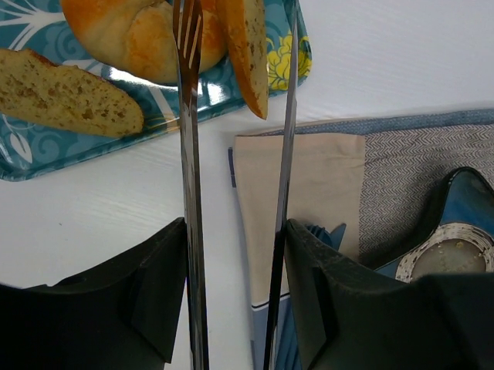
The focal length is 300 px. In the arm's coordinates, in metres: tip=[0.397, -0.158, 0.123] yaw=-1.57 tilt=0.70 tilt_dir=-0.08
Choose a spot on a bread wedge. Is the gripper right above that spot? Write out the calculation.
Bread wedge: at (247, 54)
Going straight down, the gripper lands at: (233, 187)
Offset right in the image ≈ 0.008 m
Offset up in the image ≈ 0.091 m
Image right, in the arm's axes = (cos(yaw), sin(yaw)) = (cos(-1.57), sin(-1.57)) = (0.001, -1.000)
Image up, in the arm's axes = (-sin(yaw), cos(yaw)) = (1.000, 0.001)
Move = offset right × image right + offset up × image up = 0.008 × (0.001, -1.000) + 0.091 × (1.000, 0.001) = (0.091, -0.008) m
Target = tip + move = (0.397, -0.158) + (0.091, -0.008) = (0.488, -0.166) m
Distance to move = √(0.091² + (-0.008)²) = 0.091 m
Lined up (within 0.02 m)? 0.091 ≥ 0.02, so no
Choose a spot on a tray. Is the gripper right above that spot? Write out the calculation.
Tray: at (46, 154)
Going straight down, the gripper lands at: (233, 187)
Offset right in the image ≈ -0.151 m
Offset up in the image ≈ 0.028 m
Image right, in the arm's axes = (cos(yaw), sin(yaw)) = (cos(-1.57), sin(-1.57)) = (0.001, -1.000)
Image up, in the arm's axes = (-sin(yaw), cos(yaw)) = (1.000, 0.001)
Move = offset right × image right + offset up × image up = -0.151 × (0.001, -1.000) + 0.028 × (1.000, 0.001) = (0.028, 0.151) m
Target = tip + move = (0.397, -0.158) + (0.028, 0.151) = (0.425, -0.007) m
Distance to move = √(0.028² + 0.151²) = 0.154 m
Lined up (within 0.02 m)? 0.154 ≥ 0.02, so no
